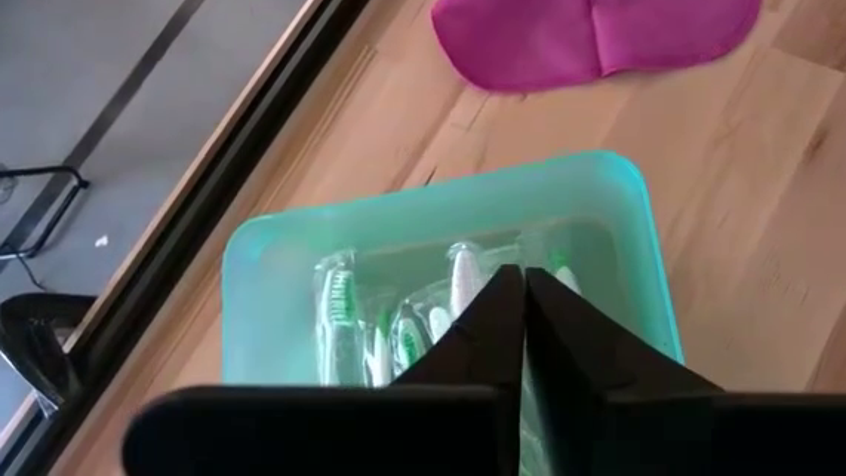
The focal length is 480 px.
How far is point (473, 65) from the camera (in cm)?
28.3
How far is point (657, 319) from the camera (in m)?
0.23
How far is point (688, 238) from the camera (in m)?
0.24
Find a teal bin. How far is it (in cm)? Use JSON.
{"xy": [412, 224], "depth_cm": 24.6}
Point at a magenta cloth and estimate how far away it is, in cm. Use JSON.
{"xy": [557, 14], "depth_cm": 28.5}
